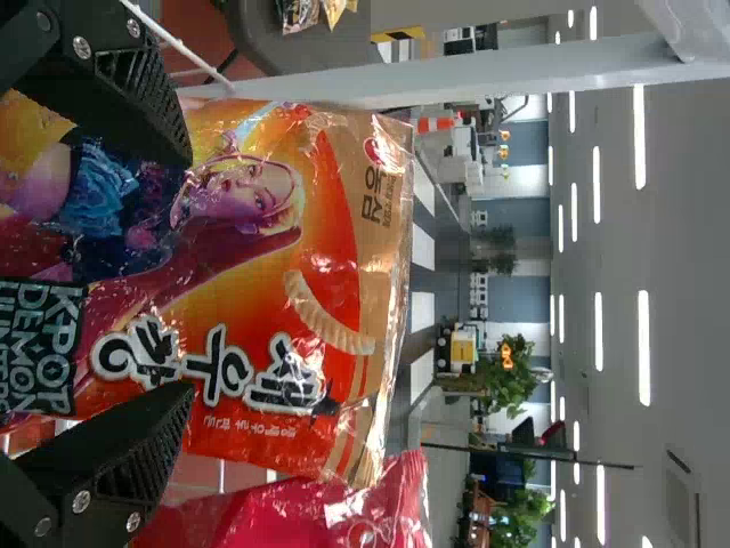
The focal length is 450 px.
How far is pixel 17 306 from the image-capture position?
6.31 inches

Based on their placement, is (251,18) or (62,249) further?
(251,18)

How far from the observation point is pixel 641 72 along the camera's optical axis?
0.18 meters

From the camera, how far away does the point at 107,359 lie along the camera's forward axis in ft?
0.55

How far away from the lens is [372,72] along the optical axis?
216 mm

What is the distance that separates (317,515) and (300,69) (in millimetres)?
964

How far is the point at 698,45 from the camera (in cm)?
16.0

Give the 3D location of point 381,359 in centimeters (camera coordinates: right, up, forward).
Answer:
(0.5, -3.7, 18.7)

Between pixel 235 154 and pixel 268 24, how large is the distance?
79.2 centimetres

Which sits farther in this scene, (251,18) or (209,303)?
(251,18)

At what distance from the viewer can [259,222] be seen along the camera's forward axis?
181 mm

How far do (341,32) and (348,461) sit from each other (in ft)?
4.03

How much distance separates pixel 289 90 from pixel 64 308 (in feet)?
0.45

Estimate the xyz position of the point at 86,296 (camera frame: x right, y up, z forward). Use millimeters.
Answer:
(-107, -9, 168)

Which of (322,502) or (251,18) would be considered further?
(251,18)

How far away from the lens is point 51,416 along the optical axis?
0.17 m

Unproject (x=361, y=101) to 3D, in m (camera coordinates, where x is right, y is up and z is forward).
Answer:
(-0.004, 0.082, 0.216)

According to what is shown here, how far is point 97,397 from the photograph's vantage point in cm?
16.6

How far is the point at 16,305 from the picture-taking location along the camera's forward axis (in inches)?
6.32

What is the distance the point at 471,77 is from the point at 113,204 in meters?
0.16

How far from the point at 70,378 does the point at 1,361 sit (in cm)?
2.3
